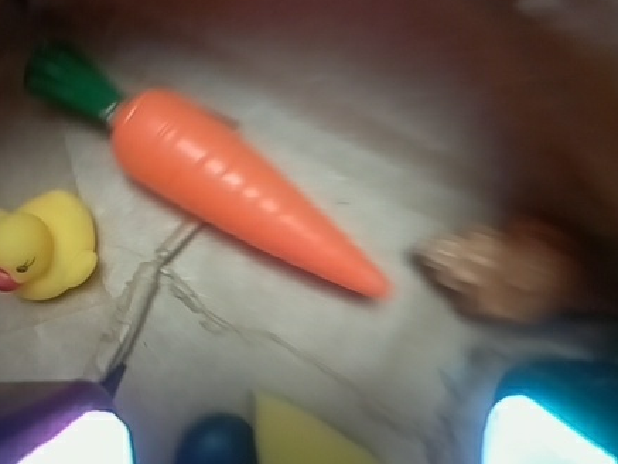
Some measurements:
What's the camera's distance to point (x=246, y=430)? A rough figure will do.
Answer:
About 134 millimeters
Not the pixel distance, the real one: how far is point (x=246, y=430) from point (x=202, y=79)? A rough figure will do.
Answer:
About 118 millimeters
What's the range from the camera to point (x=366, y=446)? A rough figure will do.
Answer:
About 150 millimeters
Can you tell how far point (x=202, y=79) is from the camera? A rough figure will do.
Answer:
About 164 millimeters
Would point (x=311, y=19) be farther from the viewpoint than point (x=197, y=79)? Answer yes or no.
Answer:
No
